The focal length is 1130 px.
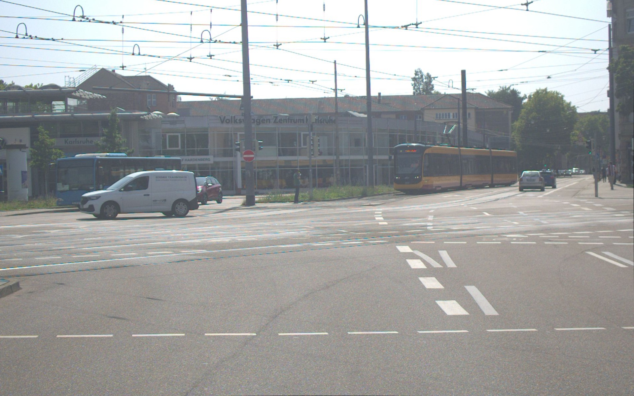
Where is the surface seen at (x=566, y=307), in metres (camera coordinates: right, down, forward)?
(2.98, 1.34, 13.40)

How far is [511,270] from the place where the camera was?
18.1 metres

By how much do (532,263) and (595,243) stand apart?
4624 mm

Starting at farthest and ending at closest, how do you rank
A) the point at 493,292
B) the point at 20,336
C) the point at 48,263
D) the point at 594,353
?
the point at 48,263 → the point at 493,292 → the point at 20,336 → the point at 594,353

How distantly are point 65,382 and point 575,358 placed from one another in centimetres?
425

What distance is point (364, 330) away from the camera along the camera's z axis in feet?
37.8

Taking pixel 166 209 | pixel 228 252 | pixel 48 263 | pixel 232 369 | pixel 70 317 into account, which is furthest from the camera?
pixel 166 209

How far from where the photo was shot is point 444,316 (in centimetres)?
1265

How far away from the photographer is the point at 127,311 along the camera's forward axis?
13085 mm

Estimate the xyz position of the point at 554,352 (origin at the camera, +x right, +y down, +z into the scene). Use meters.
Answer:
(2.13, 1.40, 10.03)

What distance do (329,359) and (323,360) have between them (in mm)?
53

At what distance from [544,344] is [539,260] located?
9306 millimetres

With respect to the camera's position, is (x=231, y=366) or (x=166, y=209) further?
(x=166, y=209)

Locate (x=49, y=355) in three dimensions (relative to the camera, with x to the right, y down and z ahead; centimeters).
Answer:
(-230, 139, 979)

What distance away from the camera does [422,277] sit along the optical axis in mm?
17227

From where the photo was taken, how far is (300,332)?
11.3 m

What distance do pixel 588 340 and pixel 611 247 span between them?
12.2 m

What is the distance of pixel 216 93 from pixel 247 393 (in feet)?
160

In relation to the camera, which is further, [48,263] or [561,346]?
[48,263]

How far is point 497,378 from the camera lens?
8742mm

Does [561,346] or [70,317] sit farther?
[70,317]

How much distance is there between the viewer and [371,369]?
360 inches

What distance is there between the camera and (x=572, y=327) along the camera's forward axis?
11648 millimetres
